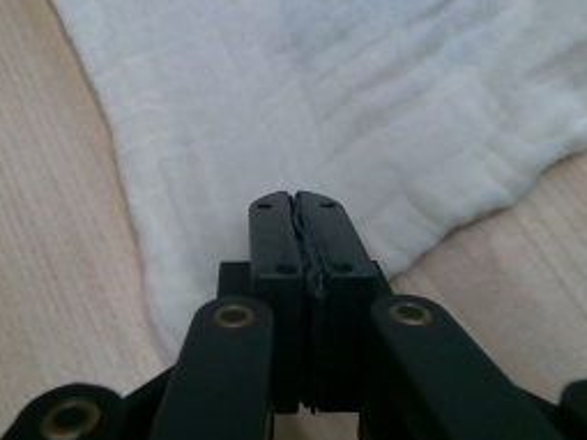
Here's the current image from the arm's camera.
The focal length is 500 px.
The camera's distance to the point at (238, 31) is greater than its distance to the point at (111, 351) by 2.5 centimetres.
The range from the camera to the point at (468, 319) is 11.1 centimetres.
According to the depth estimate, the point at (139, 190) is 11.9 centimetres from the camera.
